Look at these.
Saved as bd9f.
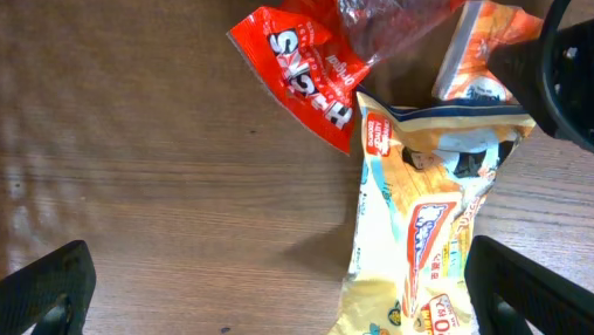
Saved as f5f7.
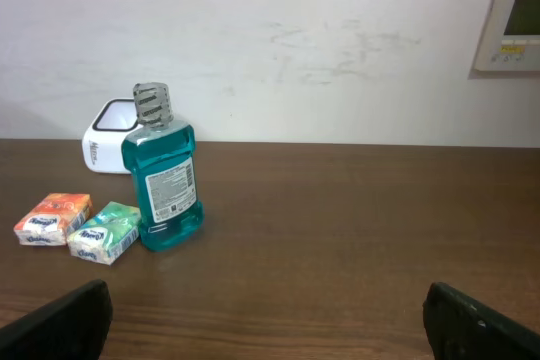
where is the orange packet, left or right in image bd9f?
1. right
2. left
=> 1. right
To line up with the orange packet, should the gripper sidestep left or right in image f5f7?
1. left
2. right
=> 1. left
